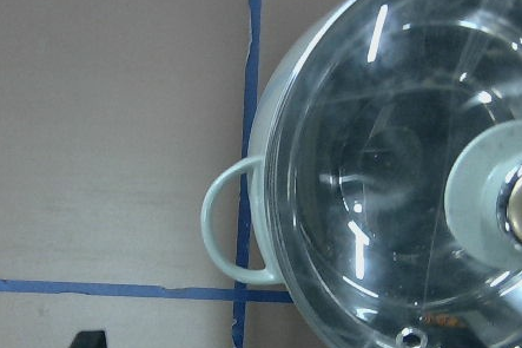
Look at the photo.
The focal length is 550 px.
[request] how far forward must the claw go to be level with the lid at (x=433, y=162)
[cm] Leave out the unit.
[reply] 22.7
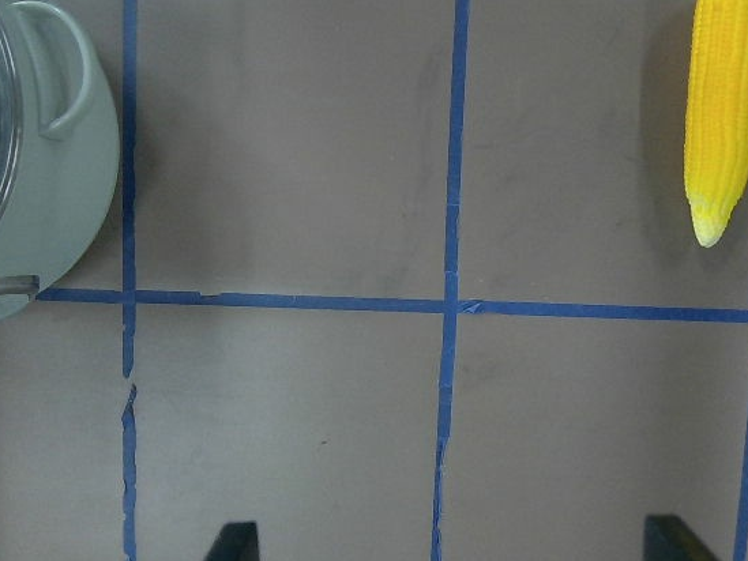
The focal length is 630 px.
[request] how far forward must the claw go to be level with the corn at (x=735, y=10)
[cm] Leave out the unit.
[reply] 28.2
